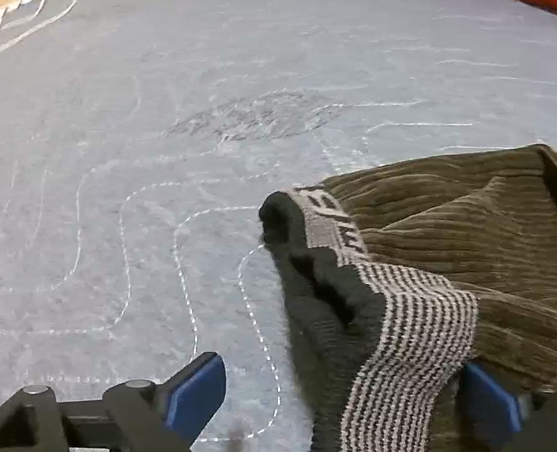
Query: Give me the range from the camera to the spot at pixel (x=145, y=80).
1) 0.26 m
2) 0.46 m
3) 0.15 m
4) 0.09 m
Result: 2
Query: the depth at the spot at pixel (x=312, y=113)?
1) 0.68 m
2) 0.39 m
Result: 2
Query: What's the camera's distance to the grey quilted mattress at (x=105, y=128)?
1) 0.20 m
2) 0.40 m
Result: 2
